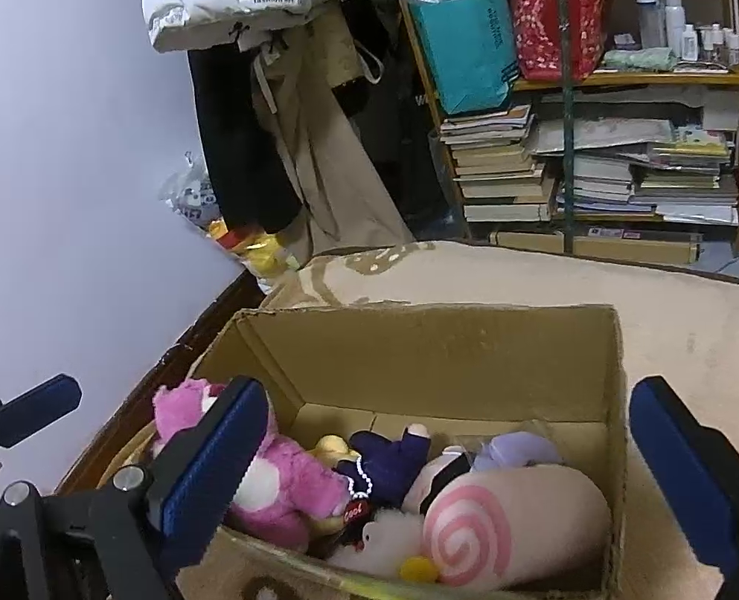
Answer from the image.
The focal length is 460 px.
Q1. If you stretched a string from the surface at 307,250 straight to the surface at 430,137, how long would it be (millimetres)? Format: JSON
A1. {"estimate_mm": 409}

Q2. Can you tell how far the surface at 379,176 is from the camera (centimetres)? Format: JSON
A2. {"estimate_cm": 107.8}

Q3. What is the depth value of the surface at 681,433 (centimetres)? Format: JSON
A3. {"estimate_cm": 7.6}

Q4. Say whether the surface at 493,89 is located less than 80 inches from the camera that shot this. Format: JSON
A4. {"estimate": true}

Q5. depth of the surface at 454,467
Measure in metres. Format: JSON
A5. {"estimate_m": 0.234}

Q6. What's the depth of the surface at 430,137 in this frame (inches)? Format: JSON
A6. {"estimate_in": 39.6}

